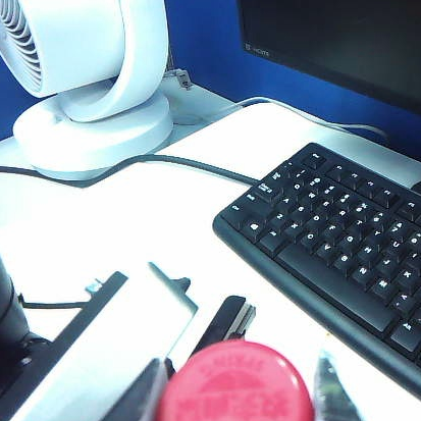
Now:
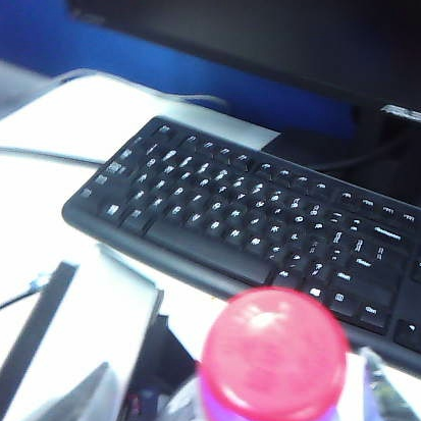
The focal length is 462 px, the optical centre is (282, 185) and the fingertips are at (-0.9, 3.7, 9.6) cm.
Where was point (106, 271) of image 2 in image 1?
[152, 287]
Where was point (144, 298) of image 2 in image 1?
[182, 316]
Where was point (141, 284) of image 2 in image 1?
[182, 304]
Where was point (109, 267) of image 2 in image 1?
[157, 284]
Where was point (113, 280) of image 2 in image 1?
[157, 296]
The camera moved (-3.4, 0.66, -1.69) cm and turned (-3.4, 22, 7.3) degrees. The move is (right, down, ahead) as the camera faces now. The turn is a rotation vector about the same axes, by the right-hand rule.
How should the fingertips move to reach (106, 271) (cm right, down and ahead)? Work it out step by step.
In image 1: (152, 287)
Lens distortion: small
Without the rotation = (152, 287) rotated by (3.4, -22, -7.3) degrees = (-54, 308)
Disparity in x = -54 - 106 = -160 px
Pixels from centre = -54 - 282 = -336 px
Depth = (focal length · move right - pixels from centre · move ahead) / disparity = (462 · (-3.4) - (-336) · (-1.69)) / (-160) = (-1570.8 - 567.84) / (-160) = -2138.64 / (-160) = 13.4 cm
Right of the camera = (x - centre x) · depth / focal length = (106 - 282) · 13.4 / 462 = -5.1 cm
Down from the camera = (y - centre y) · depth / focal length = (271 - 185) · 13.4 / 462 = 2.5 cm
Offset = (right, down, depth) - fingertips = (-5.1, 2.5, 13.4) - (-0.9, 3.7, 9.6) = (-4.2, -1.2, 3.8) cm
Between the fingers? no
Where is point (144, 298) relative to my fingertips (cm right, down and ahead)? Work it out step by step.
In image 1: (182, 316)
Lens distortion: small
Without the rotation = (182, 316) rotated by (3.4, -22, -7.3) degrees = (-7, 332)
Disparity in x = -7 - 144 = -151 px
Pixels from centre = -7 - 282 = -289 px
Depth = (focal length · move right - pixels from centre · move ahead) / disparity = (462 · (-3.4) - (-289) · (-1.69)) / (-151) = (-1570.8 - 488.41) / (-151) = -2059.21 / (-151) = 13.6 cm
Right of the camera = (x - centre x) · depth / focal length = (144 - 282) · 13.6 / 462 = -4.1 cm
Down from the camera = (y - centre y) · depth / focal length = (298 - 185) · 13.6 / 462 = 3.3 cm
Offset = (right, down, depth) - fingertips = (-4.1, 3.3, 13.6) - (-0.9, 3.7, 9.6) = (-3.2, -0.4, 4.0) cm
Between the fingers? no
